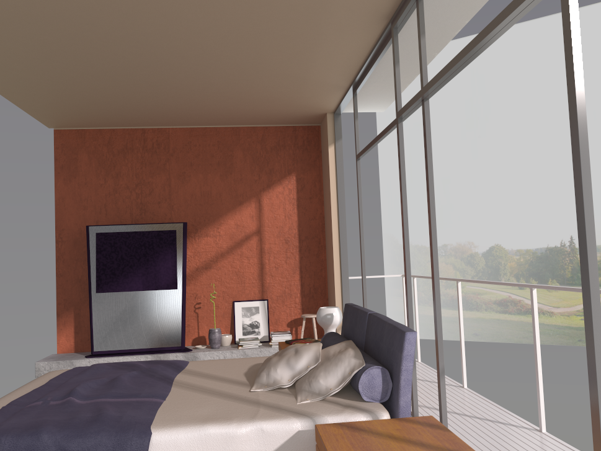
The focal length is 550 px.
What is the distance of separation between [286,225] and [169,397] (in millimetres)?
4358

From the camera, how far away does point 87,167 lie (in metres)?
7.15

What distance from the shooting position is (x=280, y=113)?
6.89m

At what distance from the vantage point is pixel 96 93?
5.81m

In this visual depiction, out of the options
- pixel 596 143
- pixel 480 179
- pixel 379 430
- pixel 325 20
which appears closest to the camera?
pixel 379 430

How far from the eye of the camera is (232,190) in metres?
7.33

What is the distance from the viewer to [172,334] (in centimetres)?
666

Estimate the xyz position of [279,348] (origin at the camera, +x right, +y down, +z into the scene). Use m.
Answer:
(-0.19, 1.13, 5.03)

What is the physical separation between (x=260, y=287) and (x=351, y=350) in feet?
13.8

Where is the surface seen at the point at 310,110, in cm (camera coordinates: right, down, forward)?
(12, -142, 681)

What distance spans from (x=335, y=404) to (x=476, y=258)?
827 inches

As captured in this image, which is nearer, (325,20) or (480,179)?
(325,20)

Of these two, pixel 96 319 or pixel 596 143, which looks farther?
pixel 596 143

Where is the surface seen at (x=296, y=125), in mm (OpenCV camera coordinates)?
(-50, -1358, 7480)

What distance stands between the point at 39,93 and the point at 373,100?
3.65 m

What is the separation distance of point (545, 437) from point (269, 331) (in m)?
4.06

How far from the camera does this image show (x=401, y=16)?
4.05m

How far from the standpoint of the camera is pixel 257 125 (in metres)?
7.41

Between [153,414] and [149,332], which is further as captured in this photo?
[149,332]

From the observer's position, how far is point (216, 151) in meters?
7.34

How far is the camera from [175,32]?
4356mm

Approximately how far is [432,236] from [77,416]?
7.74ft

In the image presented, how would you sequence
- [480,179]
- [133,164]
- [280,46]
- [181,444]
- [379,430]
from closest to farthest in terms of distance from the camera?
[379,430] → [181,444] → [280,46] → [133,164] → [480,179]
